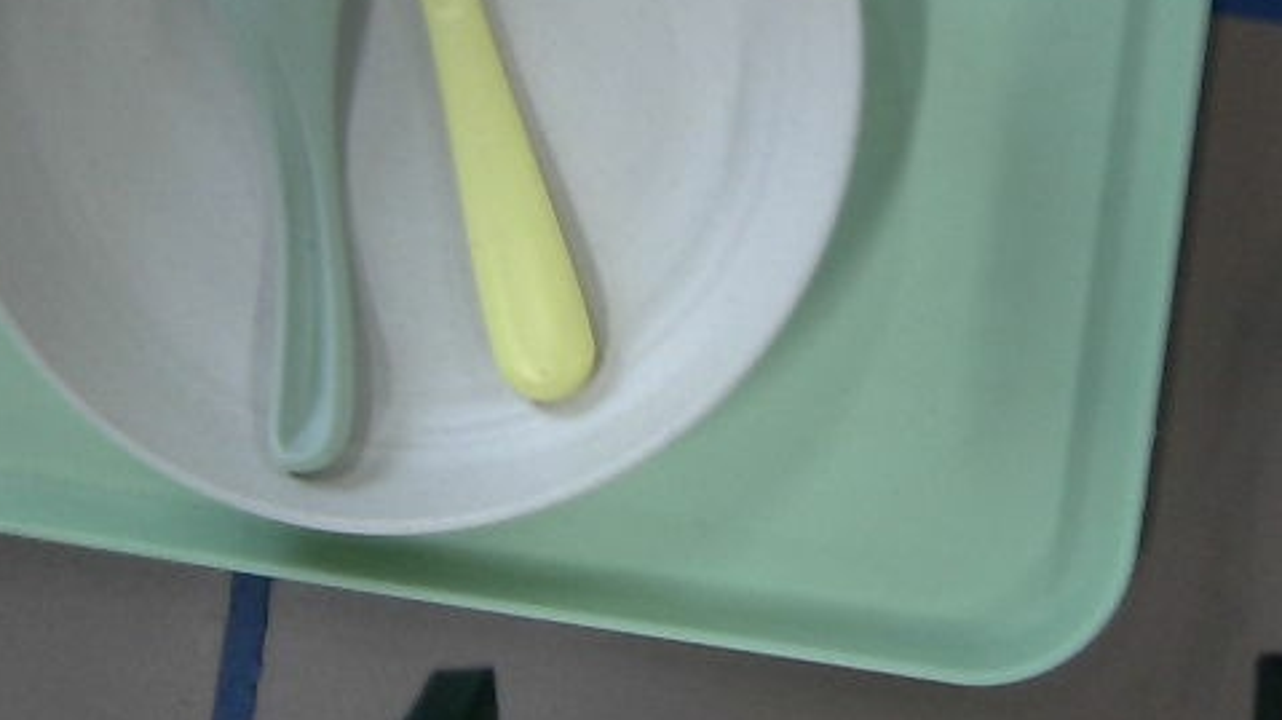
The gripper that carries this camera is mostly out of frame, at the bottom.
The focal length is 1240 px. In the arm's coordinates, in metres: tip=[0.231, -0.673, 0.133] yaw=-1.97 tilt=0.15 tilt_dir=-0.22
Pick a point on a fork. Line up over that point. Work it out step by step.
Fork: pixel (477, 132)
Spot straight below the gripper: (849, 517)
Error right in the image ≈ -0.078 m
Error up in the image ≈ 0.088 m
Image right, in the arm's axes = (cos(yaw), sin(yaw)) = (cos(-1.97), sin(-1.97)) = (-0.389, -0.921)
Image up, in the arm's axes = (-sin(yaw), cos(yaw)) = (0.921, -0.389)
Move = error right · image right + error up · image up = -0.078 · (-0.389, -0.921) + 0.088 · (0.921, -0.389) = (0.111, 0.038) m
Target = tip + move = (0.231, -0.673) + (0.111, 0.038) = (0.342, -0.635) m
Distance to move = √(0.111² + 0.038²) = 0.117 m
Lined up before moving (within 0.02 m)? 0.117 ≥ 0.02, so no
